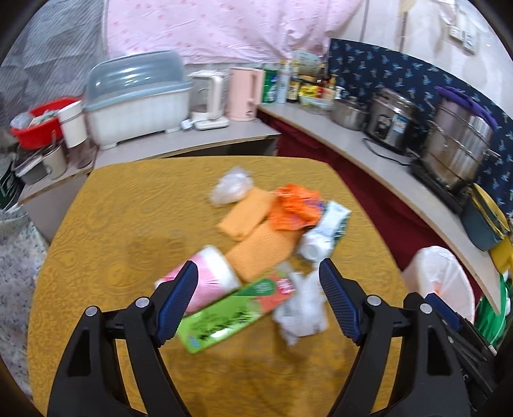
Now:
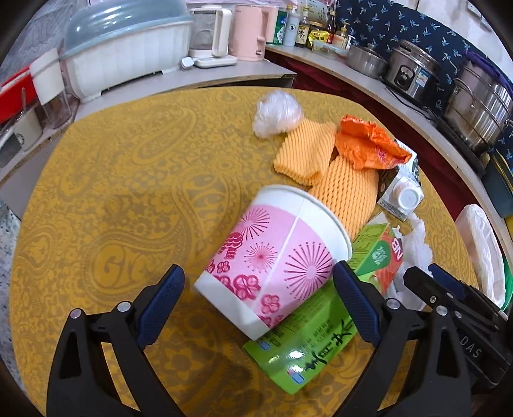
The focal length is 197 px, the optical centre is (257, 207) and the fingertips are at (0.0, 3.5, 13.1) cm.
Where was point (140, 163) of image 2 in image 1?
[141, 216]
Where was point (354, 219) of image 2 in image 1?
[262, 264]
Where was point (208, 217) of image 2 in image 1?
[175, 255]
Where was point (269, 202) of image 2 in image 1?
[202, 254]
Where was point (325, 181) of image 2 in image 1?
[249, 238]
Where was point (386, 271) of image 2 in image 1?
[268, 299]
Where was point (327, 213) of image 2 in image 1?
[226, 264]
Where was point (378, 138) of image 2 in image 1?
[291, 207]
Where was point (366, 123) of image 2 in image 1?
[286, 194]
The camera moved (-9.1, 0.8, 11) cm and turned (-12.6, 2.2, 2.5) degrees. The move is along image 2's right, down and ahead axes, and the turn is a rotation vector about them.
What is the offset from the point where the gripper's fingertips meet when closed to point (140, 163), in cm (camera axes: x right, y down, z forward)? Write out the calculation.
Match in image 1: (141, 216)
Lens distortion: too large to triangulate
Depth ≈ 19.4 cm
Right of the camera ≈ -13.4 cm
Down from the camera ≈ -5.1 cm
Offset = (right, down, depth) - fingertips = (-13.4, -5.1, 19.4) - (0.0, 3.5, 13.1) = (-13.4, -8.6, 6.3) cm
Between the fingers? no
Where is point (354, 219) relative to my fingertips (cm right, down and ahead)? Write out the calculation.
Match in image 1: (262, 264)
Lens distortion: too large to triangulate
Depth ≈ 16.7 cm
Right of the camera ≈ 9.0 cm
Down from the camera ≈ 1.0 cm
Offset = (right, down, depth) - fingertips = (9.0, 1.0, 16.7) - (0.0, 3.5, 13.1) = (9.0, -2.5, 3.6) cm
Between the fingers? no
